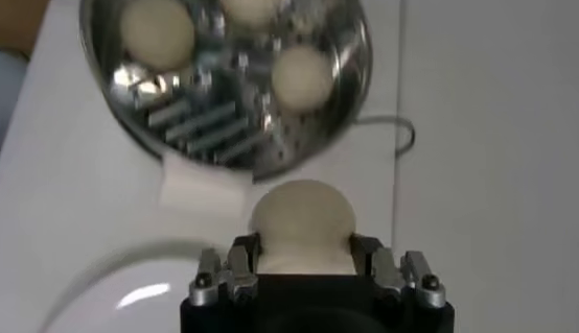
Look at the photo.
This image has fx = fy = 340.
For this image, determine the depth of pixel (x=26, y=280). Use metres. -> About 0.423 metres
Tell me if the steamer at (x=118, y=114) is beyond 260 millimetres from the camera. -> Yep
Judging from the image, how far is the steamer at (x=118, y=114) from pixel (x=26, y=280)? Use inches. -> About 10.6 inches
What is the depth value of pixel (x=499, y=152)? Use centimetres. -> About 68.8 centimetres
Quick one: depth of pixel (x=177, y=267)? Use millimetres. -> About 468 millimetres
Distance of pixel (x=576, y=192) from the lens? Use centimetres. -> About 73.2 centimetres
